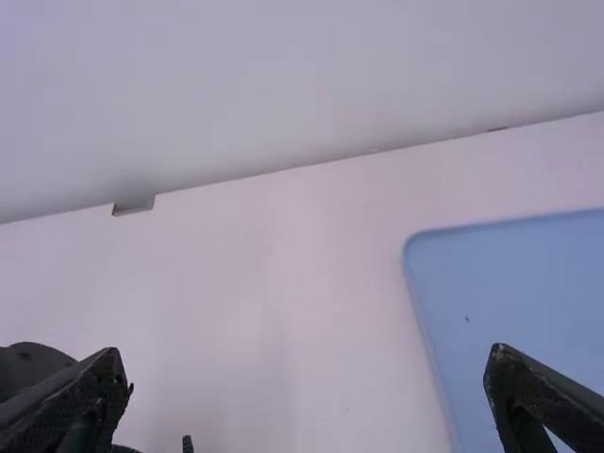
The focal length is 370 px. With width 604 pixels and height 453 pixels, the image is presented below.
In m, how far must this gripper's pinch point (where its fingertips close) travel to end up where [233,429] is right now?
0.29

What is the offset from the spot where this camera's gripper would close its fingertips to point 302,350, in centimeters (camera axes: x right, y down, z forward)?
(-0.1, 8.8, 28.4)

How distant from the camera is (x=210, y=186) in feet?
1.86

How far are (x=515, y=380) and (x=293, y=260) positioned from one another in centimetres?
37.7

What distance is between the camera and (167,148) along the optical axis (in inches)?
21.28

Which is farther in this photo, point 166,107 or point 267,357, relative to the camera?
point 166,107

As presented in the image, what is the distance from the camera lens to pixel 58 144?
0.51 m

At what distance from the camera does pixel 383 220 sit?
0.48 metres

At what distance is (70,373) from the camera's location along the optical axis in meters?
0.08

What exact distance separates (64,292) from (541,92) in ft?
2.37

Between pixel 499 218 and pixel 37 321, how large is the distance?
578 mm

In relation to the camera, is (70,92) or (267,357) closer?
(267,357)

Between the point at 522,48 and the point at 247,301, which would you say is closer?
the point at 247,301

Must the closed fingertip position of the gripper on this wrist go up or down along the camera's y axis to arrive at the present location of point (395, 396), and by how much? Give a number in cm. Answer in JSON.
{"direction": "down", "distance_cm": 11.8}

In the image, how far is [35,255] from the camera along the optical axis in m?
0.52

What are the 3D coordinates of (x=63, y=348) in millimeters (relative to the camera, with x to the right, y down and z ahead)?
(-272, 134, 416)

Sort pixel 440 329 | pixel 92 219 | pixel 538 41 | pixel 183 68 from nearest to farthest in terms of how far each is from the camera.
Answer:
pixel 440 329 < pixel 183 68 < pixel 538 41 < pixel 92 219

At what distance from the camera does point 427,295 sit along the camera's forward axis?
0.40m

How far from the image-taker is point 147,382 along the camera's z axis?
0.38 metres

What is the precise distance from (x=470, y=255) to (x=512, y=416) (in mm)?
369

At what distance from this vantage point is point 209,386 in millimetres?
367

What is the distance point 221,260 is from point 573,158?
49.7cm

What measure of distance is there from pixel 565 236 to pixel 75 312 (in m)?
0.59

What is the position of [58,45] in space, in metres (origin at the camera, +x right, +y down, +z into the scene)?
(-0.281, -0.212, 0.419)

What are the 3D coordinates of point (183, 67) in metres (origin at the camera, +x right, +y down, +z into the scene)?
(-0.149, -0.203, 0.458)

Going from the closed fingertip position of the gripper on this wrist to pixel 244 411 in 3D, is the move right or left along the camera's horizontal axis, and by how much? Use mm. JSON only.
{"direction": "left", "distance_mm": 56}

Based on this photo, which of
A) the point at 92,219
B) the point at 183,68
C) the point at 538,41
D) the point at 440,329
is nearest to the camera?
the point at 440,329
